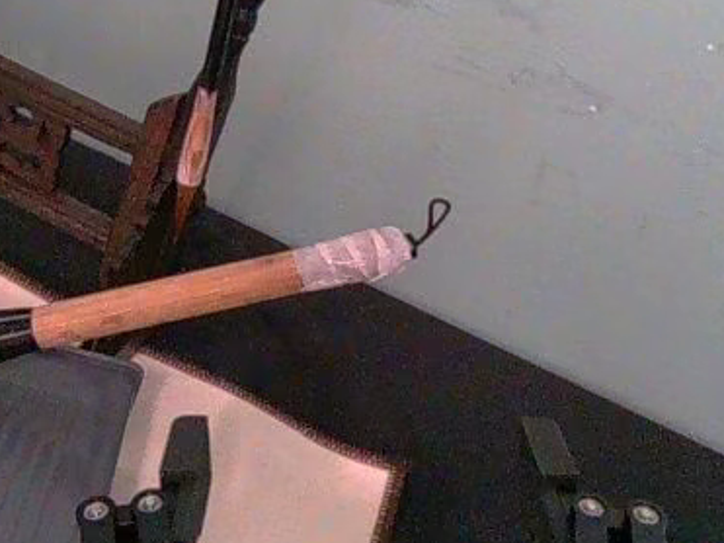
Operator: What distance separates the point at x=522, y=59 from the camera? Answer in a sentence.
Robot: In this image, the depth of the point at x=522, y=59 is roughly 40.4 centimetres.
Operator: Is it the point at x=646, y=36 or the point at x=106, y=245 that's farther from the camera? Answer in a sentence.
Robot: Of the point at x=646, y=36 and the point at x=106, y=245, the more remote from the camera is the point at x=646, y=36.
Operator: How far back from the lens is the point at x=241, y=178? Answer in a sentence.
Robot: The range from the camera to the point at x=241, y=178 is 47.4 centimetres.
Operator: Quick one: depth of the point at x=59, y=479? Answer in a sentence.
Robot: From the lens, the point at x=59, y=479 is about 23.2 centimetres away.
